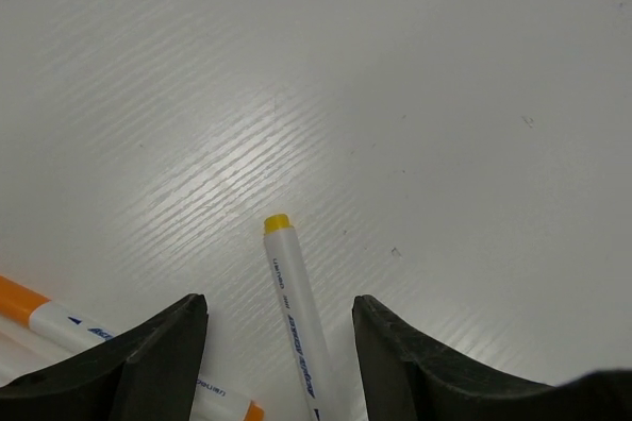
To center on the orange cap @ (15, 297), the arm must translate left.
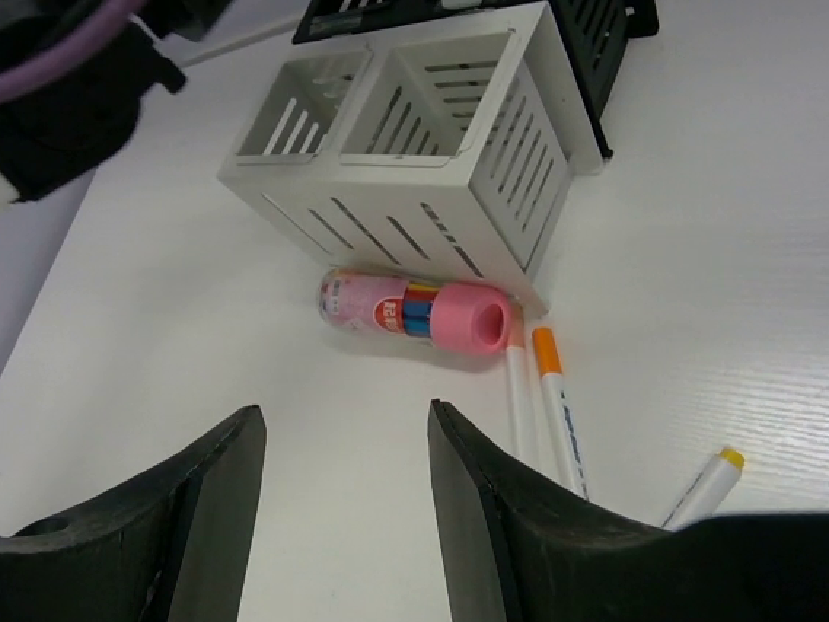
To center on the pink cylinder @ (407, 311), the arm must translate right.
